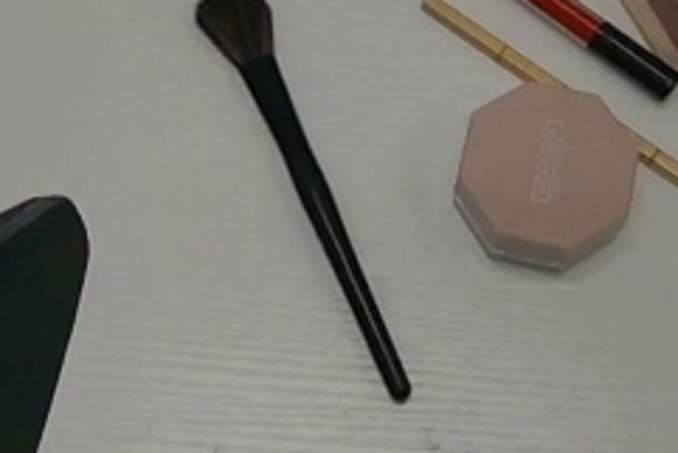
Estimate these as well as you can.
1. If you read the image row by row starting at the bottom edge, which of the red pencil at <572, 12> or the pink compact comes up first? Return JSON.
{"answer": "the pink compact"}
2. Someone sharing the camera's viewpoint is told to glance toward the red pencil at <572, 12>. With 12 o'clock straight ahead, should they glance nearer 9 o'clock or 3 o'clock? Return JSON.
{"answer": "3 o'clock"}
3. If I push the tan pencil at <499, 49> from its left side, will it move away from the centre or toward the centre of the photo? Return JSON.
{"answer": "away from the centre"}
